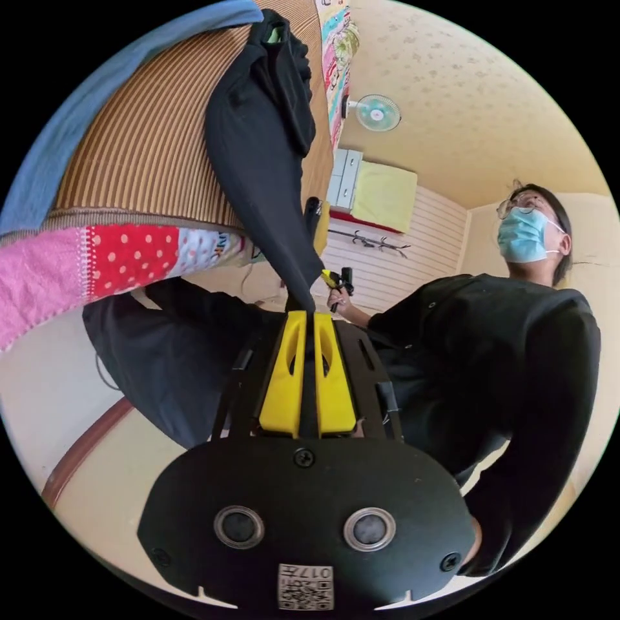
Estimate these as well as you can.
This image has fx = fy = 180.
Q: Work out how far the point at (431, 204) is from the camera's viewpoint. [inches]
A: Roughly 96.1 inches.
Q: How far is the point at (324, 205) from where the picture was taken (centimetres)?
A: Roughly 92.6 centimetres.
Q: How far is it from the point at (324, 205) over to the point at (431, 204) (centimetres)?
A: Roughly 287.8 centimetres.
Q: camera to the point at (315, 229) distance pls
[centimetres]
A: Roughly 96.4 centimetres.
